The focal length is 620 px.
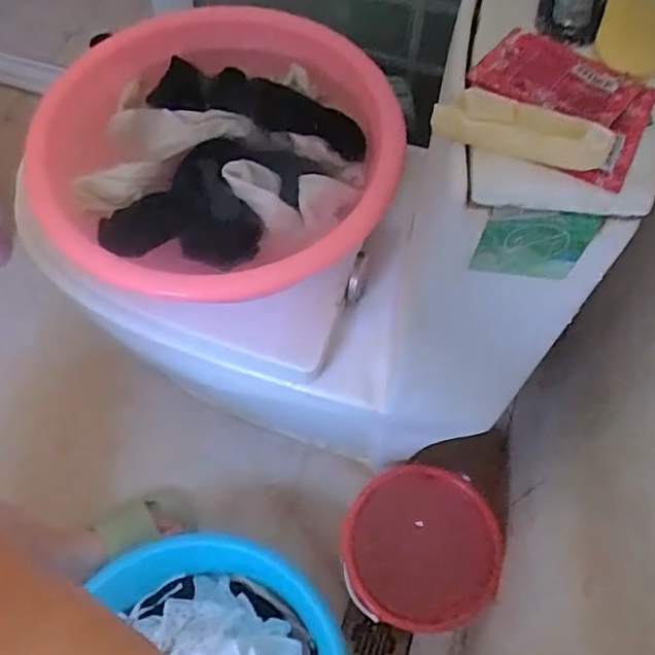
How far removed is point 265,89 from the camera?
0.723 m

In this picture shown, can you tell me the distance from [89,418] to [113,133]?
0.615 m

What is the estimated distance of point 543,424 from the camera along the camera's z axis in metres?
1.059

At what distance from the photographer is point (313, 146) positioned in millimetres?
673

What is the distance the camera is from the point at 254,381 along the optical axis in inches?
29.00

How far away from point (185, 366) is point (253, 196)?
24.1 centimetres

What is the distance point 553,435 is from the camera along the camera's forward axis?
41.58 inches

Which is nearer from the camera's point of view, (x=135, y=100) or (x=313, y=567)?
(x=135, y=100)

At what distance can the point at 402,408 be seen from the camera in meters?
0.682

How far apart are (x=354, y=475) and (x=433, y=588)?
253 mm

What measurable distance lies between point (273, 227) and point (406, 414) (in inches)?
9.98

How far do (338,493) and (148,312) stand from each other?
520mm

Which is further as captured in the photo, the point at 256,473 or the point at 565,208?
the point at 256,473

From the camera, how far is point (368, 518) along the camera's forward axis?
2.952 ft

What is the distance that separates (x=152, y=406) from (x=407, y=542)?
0.513 meters

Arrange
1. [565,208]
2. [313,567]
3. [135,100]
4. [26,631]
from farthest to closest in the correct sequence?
1. [313,567]
2. [135,100]
3. [565,208]
4. [26,631]

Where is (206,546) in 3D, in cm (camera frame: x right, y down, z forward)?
(-17.2, 31.1, 87.7)

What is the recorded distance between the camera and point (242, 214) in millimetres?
649

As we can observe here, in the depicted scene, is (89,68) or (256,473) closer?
(89,68)

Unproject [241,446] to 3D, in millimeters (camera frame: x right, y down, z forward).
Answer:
(-153, 211, 1097)

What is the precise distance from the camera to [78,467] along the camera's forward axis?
107.8 cm

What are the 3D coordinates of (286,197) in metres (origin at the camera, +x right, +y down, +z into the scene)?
(-0.043, -0.138, 0.652)

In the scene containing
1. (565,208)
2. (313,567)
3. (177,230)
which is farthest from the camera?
(313,567)
